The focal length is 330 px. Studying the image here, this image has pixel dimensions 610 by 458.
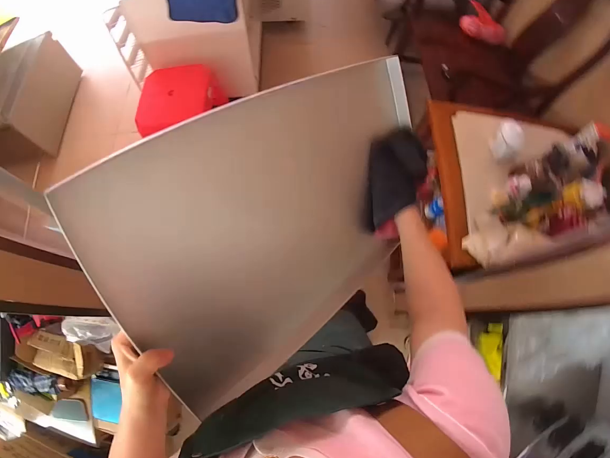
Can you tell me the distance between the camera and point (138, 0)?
87.3 cm

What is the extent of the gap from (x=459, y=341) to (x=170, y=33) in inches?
52.29

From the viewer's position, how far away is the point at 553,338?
0.580m

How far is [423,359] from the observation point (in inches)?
12.82

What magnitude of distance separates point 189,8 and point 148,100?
42.2cm

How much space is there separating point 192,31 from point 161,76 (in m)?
0.232

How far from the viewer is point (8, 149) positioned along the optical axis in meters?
1.354

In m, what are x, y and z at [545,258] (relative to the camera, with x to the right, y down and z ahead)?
(0.535, 0.071, 0.575)

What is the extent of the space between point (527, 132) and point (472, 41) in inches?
20.94

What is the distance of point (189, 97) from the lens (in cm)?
118.0

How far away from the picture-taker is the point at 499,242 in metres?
0.674

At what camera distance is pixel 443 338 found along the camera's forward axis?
0.336m

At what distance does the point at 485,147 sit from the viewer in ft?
2.799

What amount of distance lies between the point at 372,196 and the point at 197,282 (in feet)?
1.091

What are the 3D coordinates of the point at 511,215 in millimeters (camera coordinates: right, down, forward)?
(491, -26, 661)

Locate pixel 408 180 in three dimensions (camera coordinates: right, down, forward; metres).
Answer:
(0.193, -0.087, 0.580)

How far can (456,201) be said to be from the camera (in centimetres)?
83.0

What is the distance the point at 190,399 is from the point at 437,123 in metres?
0.927
